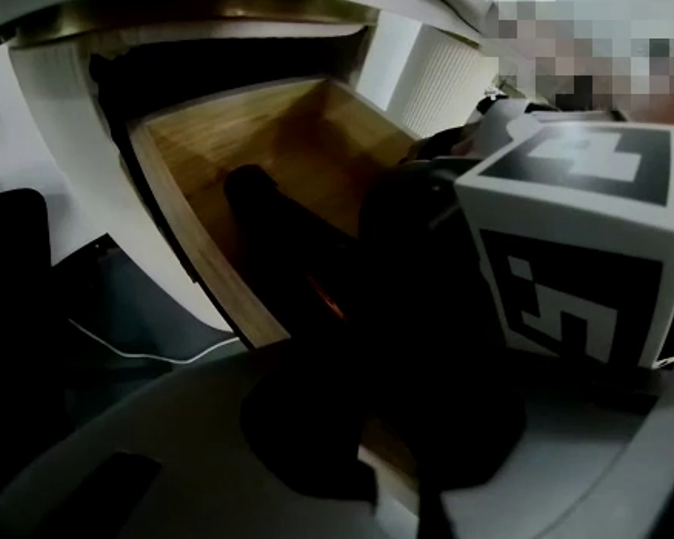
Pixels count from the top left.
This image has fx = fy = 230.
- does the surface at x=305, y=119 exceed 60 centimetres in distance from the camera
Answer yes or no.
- No
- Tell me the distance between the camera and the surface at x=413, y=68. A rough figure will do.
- Roughly 44 centimetres
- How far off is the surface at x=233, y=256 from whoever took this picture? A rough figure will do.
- Roughly 23 centimetres
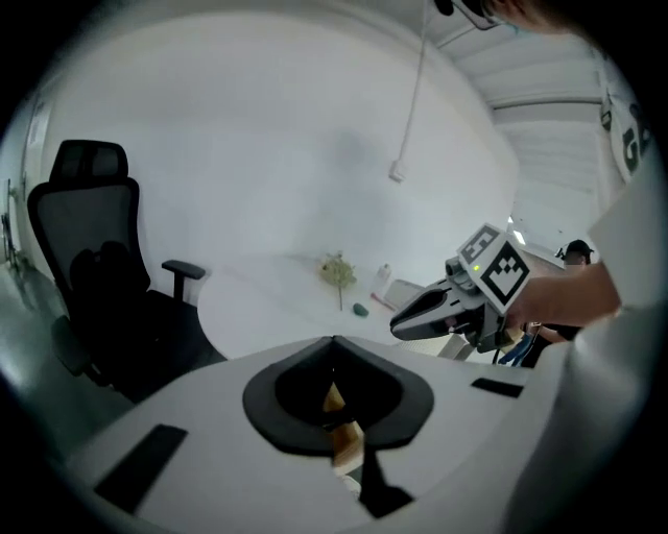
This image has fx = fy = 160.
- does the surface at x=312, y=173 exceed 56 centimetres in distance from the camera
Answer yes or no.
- Yes
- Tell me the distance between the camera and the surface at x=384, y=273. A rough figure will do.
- Roughly 87 centimetres
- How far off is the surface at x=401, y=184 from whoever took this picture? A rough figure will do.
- Roughly 90 centimetres
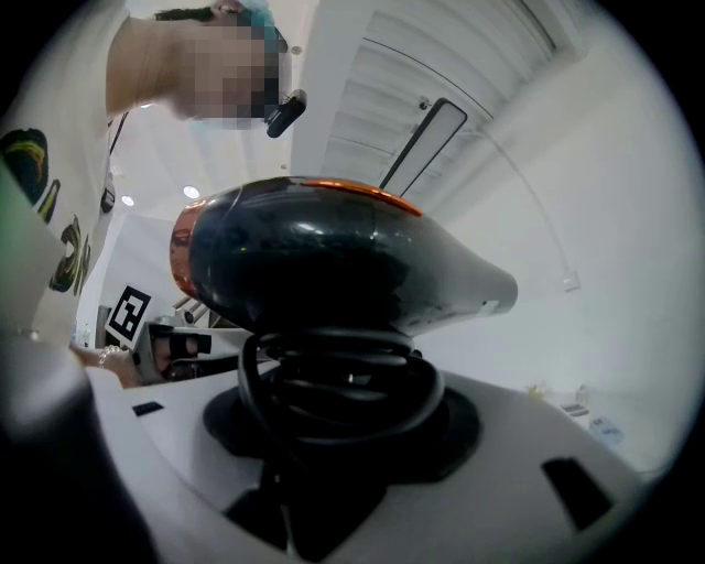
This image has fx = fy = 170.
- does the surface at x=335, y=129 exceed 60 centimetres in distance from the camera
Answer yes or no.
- Yes
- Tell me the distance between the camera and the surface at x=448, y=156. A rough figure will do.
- Roughly 114 centimetres
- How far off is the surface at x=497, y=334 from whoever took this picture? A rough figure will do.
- Roughly 85 centimetres
